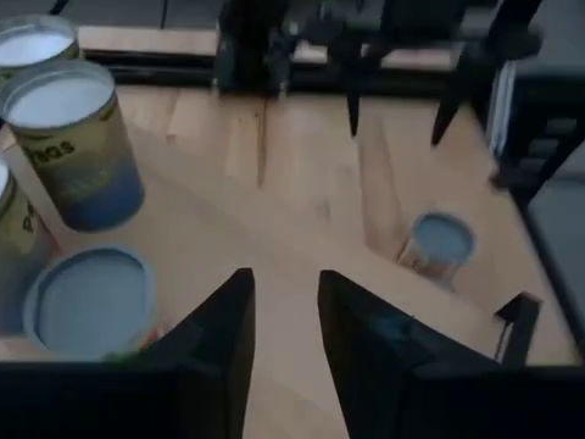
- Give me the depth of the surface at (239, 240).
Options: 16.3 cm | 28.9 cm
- 28.9 cm
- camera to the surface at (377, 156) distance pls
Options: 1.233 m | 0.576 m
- 0.576 m
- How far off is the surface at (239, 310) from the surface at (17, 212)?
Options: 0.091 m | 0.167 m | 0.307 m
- 0.167 m
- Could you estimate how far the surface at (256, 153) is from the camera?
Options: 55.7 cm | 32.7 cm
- 55.7 cm
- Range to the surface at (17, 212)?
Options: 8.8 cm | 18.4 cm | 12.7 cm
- 18.4 cm
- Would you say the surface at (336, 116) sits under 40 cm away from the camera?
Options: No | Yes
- No
